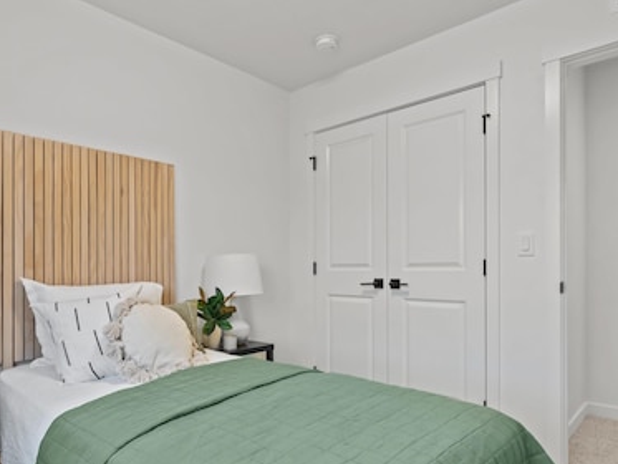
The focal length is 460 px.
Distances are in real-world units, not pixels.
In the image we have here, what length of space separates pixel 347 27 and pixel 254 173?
1168mm

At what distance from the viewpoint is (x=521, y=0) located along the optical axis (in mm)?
2753

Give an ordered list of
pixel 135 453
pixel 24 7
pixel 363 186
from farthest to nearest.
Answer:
1. pixel 363 186
2. pixel 24 7
3. pixel 135 453

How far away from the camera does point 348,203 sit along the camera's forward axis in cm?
346

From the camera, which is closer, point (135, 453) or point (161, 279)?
point (135, 453)

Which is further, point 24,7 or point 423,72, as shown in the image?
point 423,72

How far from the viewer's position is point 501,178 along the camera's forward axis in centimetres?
275

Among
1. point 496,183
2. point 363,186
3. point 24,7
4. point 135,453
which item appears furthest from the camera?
point 363,186

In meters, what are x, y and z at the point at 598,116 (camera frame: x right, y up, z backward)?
(2.09, 0.82, -3.60)

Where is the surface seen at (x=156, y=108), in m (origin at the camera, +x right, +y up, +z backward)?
(-0.95, 0.75, -2.87)

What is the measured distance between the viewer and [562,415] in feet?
8.02

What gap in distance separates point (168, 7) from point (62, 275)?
158 cm

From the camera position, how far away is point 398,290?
10.4ft

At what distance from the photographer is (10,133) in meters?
2.17

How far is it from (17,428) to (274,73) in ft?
9.26

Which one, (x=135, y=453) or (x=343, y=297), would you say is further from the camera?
(x=343, y=297)

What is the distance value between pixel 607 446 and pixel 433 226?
5.56 ft

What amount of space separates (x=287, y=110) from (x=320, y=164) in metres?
0.58

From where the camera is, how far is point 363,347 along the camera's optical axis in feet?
10.8

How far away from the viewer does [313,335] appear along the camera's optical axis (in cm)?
358

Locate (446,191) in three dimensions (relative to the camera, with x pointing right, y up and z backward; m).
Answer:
(0.85, 0.24, -2.97)

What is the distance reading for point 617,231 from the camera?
136 inches

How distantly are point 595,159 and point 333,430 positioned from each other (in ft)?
10.7
